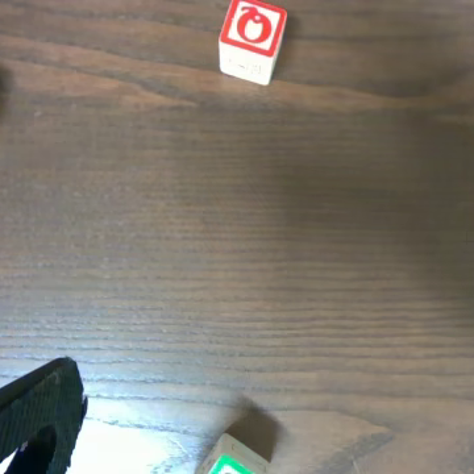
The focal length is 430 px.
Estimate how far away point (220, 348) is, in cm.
22.5
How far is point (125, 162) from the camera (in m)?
0.233
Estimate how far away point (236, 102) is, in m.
0.246
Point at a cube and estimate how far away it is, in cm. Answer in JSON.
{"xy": [253, 26], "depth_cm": 22.1}
